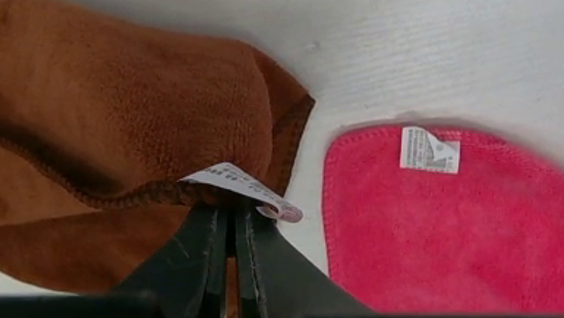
If the white care label located at <227, 176> marks the destination, how far should the small white label located at <432, 154> travel left/right, up/down and forward/back as the camera sees it?
[A] right 8.8 centimetres, down 0.0 centimetres and back 11.5 centimetres
[B] left 8.8 centimetres, down 0.0 centimetres and back 11.5 centimetres
Answer:
B
Moving the brown towel located at <25, 129> horizontally to reach the small white label located at <432, 154>: right or left?
[A] left
[B] right
Answer:
B
The brown towel located at <25, 129> is where the white care label located at <227, 176> needs to go. Does it have to move closer to the camera or farther from the camera?
[A] farther
[B] closer
Answer:
A
